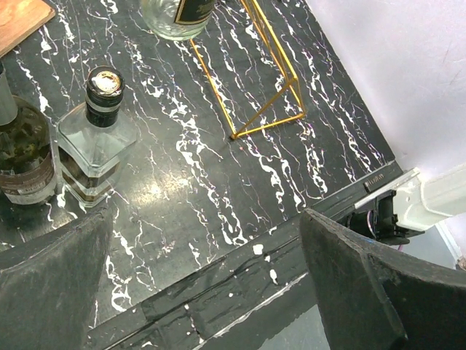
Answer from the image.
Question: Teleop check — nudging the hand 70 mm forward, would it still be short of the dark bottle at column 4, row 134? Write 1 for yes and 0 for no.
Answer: 1

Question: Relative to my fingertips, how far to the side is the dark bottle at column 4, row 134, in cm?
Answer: Measured left/right from the fingertips, the dark bottle at column 4, row 134 sits 17.6 cm left.

